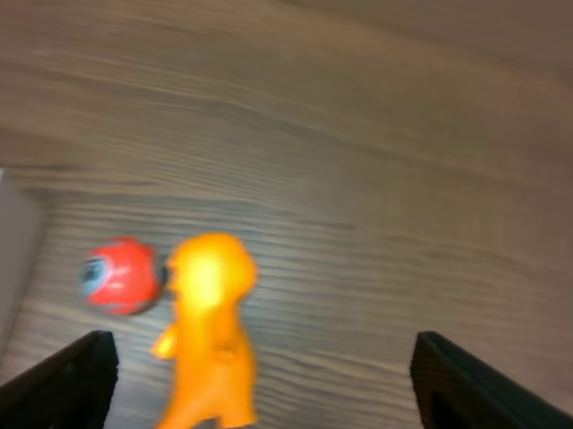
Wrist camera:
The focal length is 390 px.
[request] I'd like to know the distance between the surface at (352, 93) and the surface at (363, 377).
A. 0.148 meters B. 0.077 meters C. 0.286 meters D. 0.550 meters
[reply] C
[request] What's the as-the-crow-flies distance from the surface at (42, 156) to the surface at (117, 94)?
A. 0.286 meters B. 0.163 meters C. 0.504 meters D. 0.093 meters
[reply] D
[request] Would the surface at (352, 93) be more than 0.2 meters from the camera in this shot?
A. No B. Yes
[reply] B
